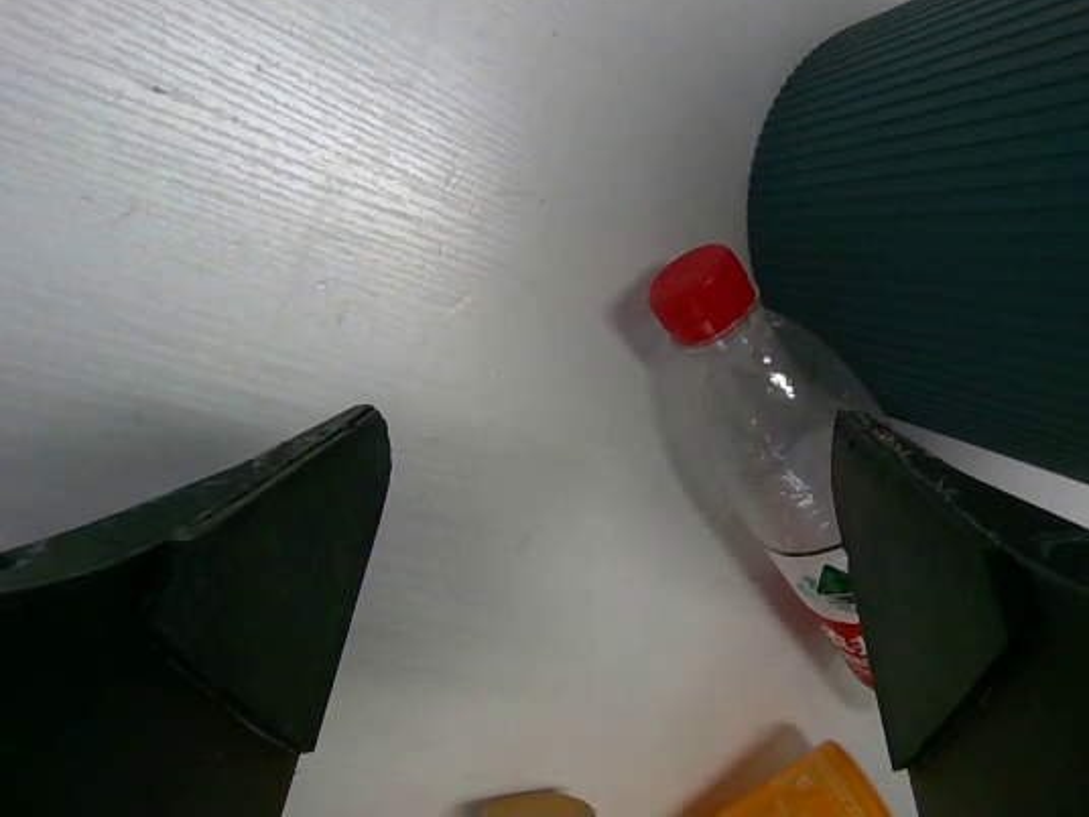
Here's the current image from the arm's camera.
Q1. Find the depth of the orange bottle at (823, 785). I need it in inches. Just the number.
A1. 11.4

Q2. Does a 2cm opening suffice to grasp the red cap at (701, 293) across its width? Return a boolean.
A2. false

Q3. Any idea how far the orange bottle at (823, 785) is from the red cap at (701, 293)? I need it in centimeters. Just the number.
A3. 19.0

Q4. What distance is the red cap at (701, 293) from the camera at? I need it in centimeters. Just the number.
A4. 24.5

